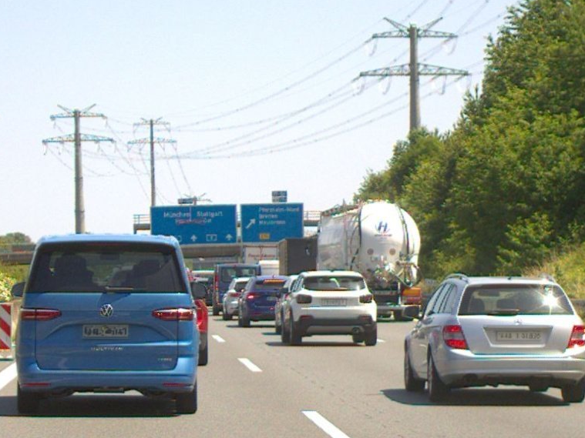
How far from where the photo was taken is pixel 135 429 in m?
24.4

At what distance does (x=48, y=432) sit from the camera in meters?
24.1

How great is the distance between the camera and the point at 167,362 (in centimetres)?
2665

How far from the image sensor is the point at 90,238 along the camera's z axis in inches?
1047

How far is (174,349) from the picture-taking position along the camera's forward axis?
2665 centimetres

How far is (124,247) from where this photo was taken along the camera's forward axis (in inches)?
1052
